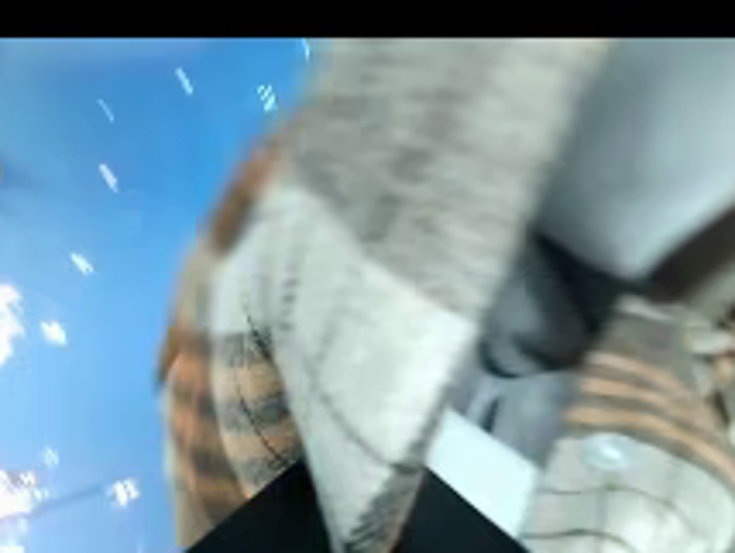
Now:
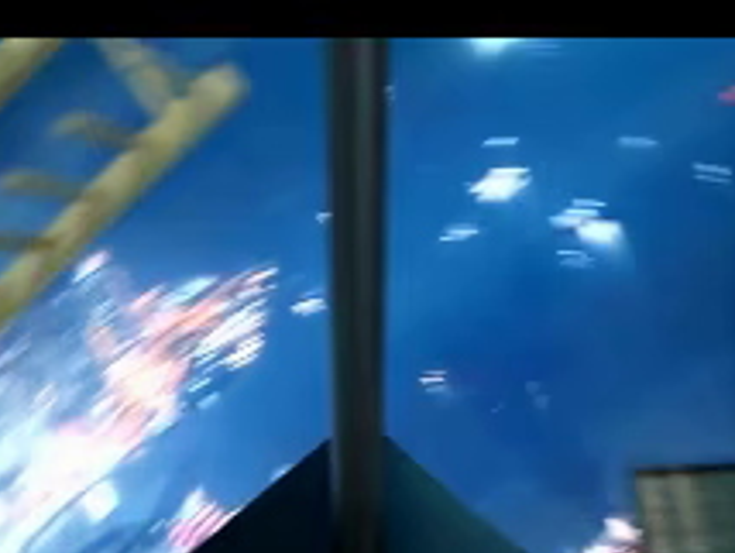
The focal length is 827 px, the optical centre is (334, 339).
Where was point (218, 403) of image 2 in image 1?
out of view
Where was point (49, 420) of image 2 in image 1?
out of view
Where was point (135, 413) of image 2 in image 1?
out of view
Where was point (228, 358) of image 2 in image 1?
out of view
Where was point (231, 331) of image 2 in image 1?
out of view
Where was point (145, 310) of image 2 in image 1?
out of view
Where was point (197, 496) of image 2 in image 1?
out of view
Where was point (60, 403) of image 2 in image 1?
out of view
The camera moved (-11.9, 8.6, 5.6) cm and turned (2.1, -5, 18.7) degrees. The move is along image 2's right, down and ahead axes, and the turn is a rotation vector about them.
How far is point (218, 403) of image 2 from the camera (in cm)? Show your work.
Match in image 1: out of view, so can't triangulate
Estimated depth ≈ 44.5 cm
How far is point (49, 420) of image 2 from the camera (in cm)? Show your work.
Match in image 1: out of view, so can't triangulate
Estimated depth ≈ 47.1 cm
